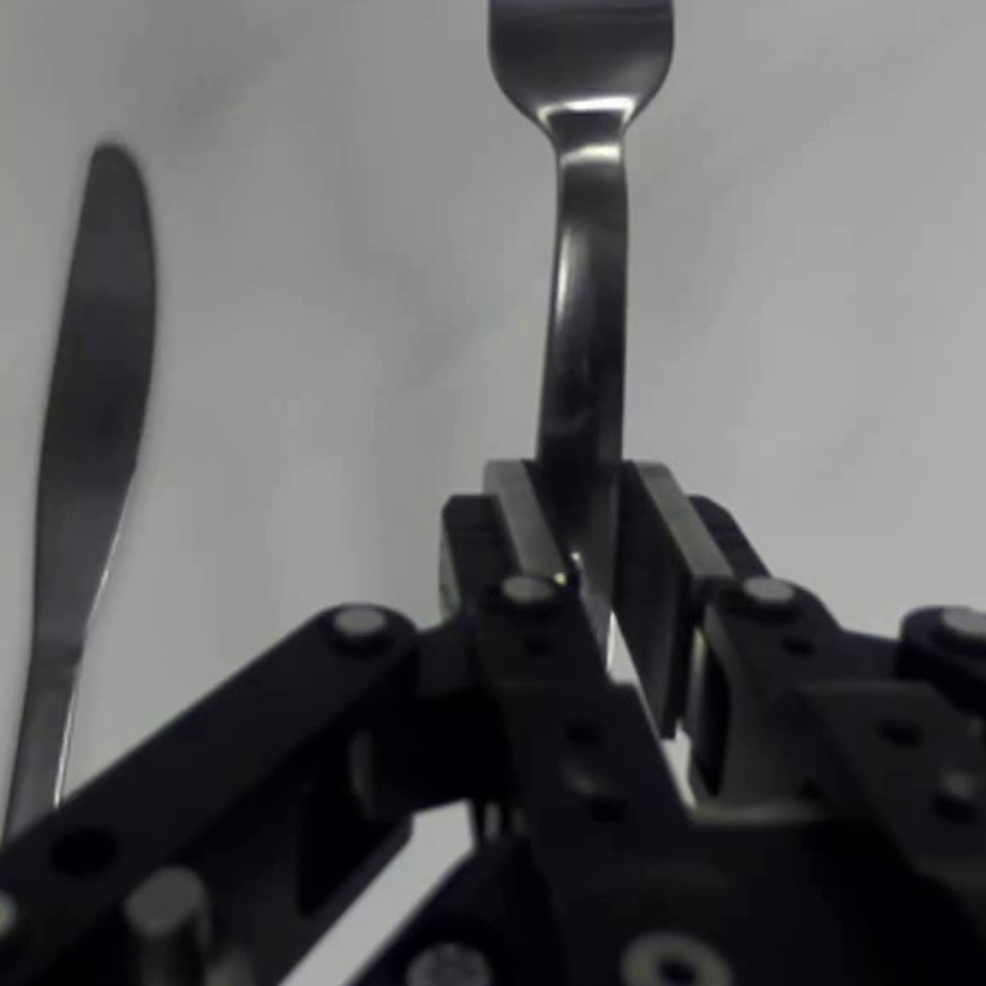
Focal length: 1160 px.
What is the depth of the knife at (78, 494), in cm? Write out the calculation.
Physical span ≈ 1.6 cm
Opposite edges: (37, 488), (126, 502)
Span in the image = √((126 − 37)² + (502 − 488)²) = 90 px
Depth = focal length × physical span / span in the image = 1160 × 1.6 / 90 = 20.6 cm
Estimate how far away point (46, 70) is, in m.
0.199
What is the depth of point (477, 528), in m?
0.148
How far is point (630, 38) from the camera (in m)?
0.164
